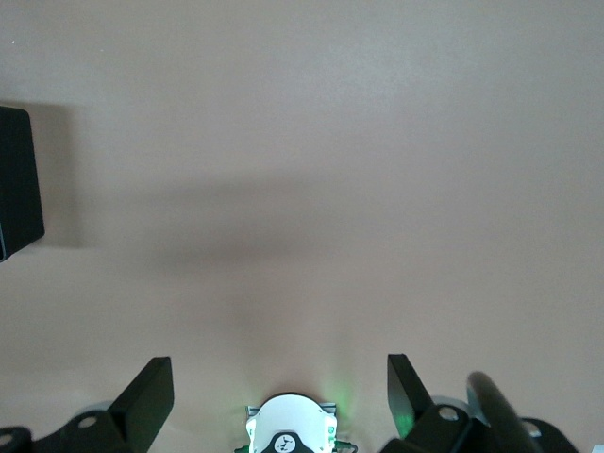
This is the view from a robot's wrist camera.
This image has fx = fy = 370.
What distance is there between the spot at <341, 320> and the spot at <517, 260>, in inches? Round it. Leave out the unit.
13
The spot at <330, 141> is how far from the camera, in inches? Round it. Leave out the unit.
24
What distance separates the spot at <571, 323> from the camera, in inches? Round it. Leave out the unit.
27
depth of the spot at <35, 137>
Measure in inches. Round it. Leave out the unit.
24
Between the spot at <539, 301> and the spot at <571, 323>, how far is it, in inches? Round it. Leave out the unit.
3
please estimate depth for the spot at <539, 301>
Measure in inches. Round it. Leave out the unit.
26
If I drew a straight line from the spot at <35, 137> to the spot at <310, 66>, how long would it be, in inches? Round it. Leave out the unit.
18
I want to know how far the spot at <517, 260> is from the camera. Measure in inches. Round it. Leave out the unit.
26
